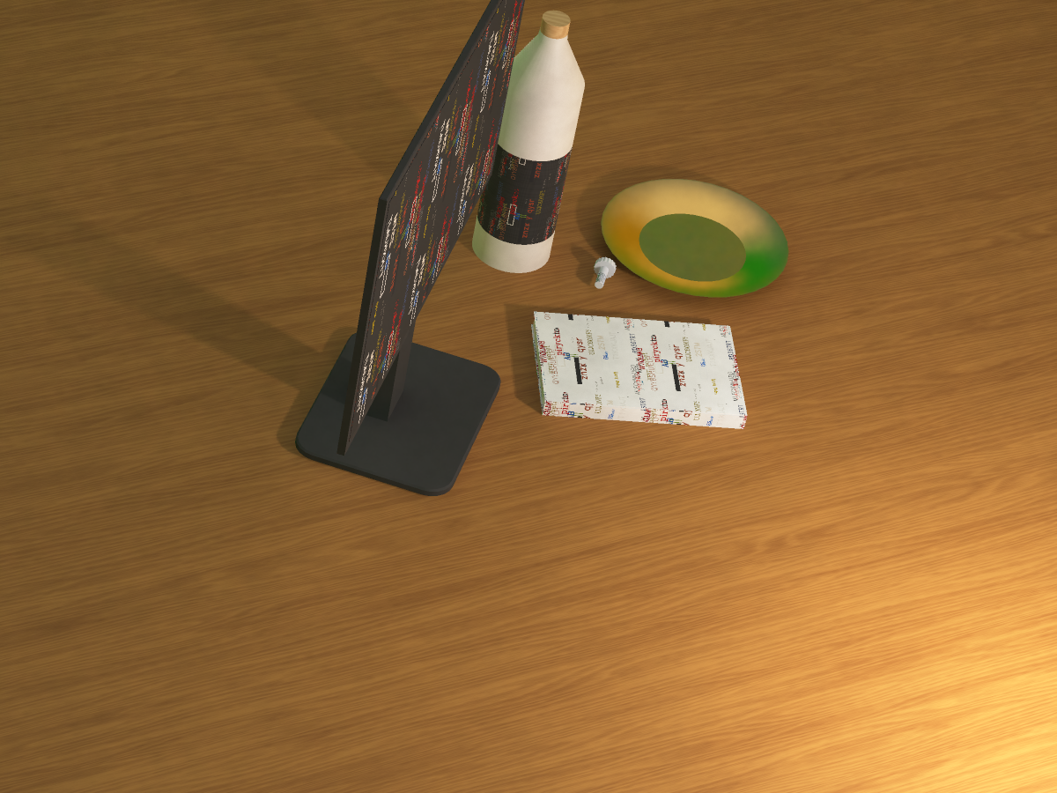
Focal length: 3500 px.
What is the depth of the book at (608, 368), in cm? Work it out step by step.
True size ≈ 22.2 cm
Opposite edges: (535, 363), (739, 377)
Size in the image = sqrt((739 - 535)^2 + (377 - 363)^2) = 204 px
Depth = focal length * true size / size in the image = 3500 * 22.2 / 204 = 380.9 cm
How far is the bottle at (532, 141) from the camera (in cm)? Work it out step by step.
True size ≈ 8.0 cm
Opposite edges: (499, 134), (571, 149)
Size in the image = sqrt((571 - 499)^2 + (149 - 134)^2) = 74 px
Depth = focal length * true size / size in the image = 3500 * 8.0 / 74 = 378.4 cm
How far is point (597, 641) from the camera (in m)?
3.447
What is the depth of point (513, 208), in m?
3.817
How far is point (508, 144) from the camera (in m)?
3.773
